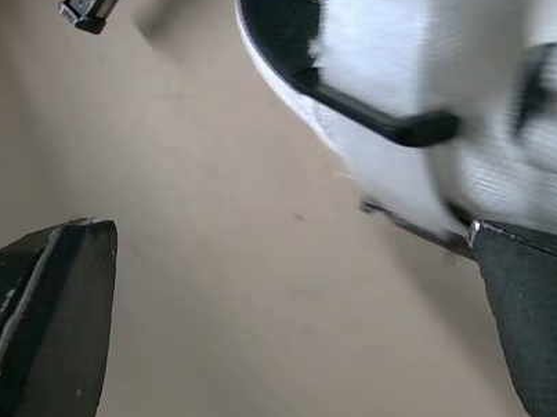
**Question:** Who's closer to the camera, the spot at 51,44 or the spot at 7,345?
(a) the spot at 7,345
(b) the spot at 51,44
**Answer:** a

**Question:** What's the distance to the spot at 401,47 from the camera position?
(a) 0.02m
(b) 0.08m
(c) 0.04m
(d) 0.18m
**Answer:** b

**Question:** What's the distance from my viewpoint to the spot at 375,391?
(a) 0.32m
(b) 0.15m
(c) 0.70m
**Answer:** b

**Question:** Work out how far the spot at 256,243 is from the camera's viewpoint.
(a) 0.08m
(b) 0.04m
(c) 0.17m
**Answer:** c

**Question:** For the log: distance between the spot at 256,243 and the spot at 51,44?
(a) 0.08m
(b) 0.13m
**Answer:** b

